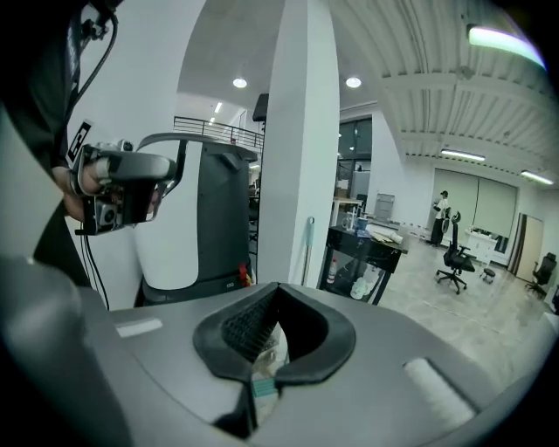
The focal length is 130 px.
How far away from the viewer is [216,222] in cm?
65.8

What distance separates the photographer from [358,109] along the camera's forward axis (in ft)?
13.813

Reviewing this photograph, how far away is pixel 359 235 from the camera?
0.765 m

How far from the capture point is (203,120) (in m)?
4.464

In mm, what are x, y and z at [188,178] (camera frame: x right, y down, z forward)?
(-433, -187, 537)

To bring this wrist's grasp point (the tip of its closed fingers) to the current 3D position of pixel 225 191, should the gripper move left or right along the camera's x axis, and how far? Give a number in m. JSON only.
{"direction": "left", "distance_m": 0.280}

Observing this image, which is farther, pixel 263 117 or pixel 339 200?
pixel 339 200

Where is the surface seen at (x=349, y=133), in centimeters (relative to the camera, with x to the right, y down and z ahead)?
(336.2, -408.5, 524.8)

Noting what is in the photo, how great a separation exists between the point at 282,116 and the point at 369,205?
17.980 feet

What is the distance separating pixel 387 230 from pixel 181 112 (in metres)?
8.000

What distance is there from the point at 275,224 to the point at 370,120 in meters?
7.090

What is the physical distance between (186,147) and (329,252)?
3.713 feet

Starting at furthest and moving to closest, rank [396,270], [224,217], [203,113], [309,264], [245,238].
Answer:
[203,113], [396,270], [245,238], [224,217], [309,264]

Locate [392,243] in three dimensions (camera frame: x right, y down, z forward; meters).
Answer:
(0.681, 0.151, 0.645)

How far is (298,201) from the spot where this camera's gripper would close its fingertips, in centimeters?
30.9

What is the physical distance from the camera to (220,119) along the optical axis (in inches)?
236.78

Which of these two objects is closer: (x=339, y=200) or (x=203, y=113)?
(x=339, y=200)

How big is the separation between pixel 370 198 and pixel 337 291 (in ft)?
16.276

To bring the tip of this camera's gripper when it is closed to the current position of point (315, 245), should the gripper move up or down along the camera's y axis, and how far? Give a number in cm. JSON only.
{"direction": "down", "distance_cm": 5.6}

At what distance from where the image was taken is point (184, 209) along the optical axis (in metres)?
0.552

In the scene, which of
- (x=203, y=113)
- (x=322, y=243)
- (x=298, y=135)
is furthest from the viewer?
(x=203, y=113)

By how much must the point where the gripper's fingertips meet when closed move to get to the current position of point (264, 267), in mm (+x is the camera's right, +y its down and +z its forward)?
(-65, 177, 481)

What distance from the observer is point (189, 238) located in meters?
0.583

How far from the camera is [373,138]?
13.437 ft

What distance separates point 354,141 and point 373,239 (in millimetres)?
6460

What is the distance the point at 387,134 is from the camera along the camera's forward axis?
11.930ft

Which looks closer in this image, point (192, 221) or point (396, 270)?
point (192, 221)
